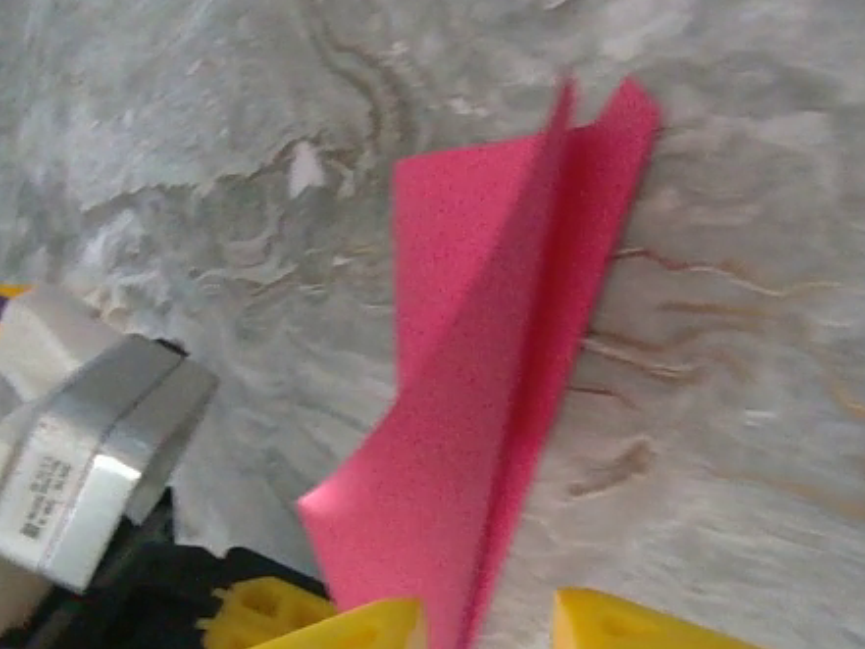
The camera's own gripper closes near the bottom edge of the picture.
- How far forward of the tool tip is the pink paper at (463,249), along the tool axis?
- 11 cm
